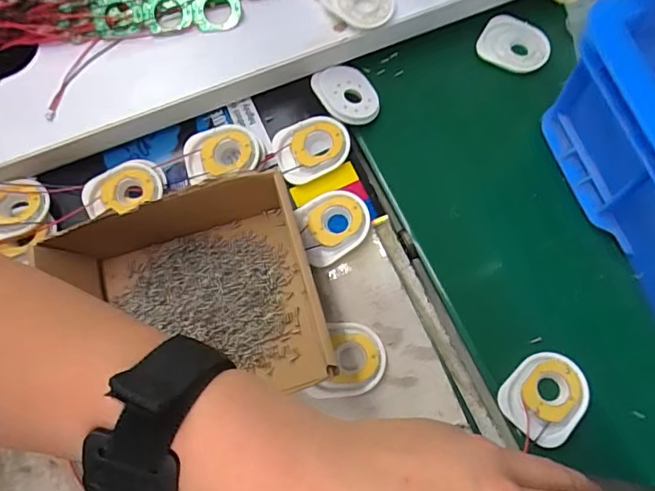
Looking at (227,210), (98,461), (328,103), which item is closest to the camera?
(98,461)

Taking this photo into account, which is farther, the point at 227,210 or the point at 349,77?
the point at 349,77

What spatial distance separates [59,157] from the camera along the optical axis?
386mm

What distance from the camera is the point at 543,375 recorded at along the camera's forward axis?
1.102 feet

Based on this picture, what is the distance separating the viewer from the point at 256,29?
395 millimetres

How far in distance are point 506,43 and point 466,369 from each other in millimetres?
276

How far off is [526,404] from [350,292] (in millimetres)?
138

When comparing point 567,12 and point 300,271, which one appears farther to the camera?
point 567,12

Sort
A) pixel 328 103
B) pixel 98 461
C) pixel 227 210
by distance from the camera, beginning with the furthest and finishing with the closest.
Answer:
1. pixel 328 103
2. pixel 227 210
3. pixel 98 461

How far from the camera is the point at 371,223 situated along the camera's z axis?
1.180ft

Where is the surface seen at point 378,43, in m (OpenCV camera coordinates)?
(0.041, -0.164, 0.404)

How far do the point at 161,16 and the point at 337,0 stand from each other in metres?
0.139

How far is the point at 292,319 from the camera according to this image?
13.30 inches

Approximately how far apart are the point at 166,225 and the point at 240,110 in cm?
12.2

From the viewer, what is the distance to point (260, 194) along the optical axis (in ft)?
1.094

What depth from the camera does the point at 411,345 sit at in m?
0.337

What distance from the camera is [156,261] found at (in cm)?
35.9

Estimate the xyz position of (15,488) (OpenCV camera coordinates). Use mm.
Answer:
(-204, 159, 326)

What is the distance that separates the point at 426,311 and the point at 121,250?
22.0 cm

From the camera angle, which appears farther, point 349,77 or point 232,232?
point 349,77

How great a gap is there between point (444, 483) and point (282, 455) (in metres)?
0.055

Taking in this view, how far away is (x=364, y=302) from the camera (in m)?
0.349

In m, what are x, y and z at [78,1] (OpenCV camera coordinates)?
(-0.194, -0.191, 0.389)
